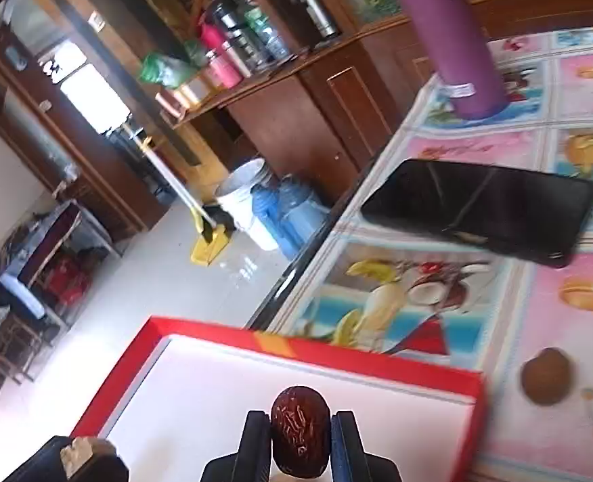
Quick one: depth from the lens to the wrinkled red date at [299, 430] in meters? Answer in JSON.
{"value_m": 0.11}
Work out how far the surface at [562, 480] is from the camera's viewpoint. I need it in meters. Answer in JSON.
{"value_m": 0.12}
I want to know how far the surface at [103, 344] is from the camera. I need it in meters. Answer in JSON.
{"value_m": 2.44}
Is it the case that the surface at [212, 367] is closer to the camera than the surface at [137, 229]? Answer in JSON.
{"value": true}
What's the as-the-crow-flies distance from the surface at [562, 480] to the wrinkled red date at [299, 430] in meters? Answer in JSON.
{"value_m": 0.12}
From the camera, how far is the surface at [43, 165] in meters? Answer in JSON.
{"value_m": 4.13}
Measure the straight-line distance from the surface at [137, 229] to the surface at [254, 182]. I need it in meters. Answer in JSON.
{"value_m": 2.25}
